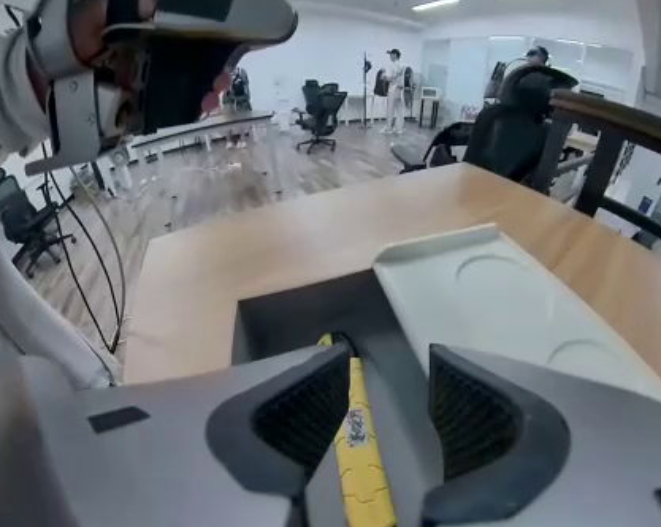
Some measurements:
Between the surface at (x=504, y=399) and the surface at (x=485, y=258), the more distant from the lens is the surface at (x=485, y=258).
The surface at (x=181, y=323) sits 26.0 cm from the camera.
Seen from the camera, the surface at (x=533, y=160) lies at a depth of 73.0 cm.
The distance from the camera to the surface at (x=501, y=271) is 17.1 cm.
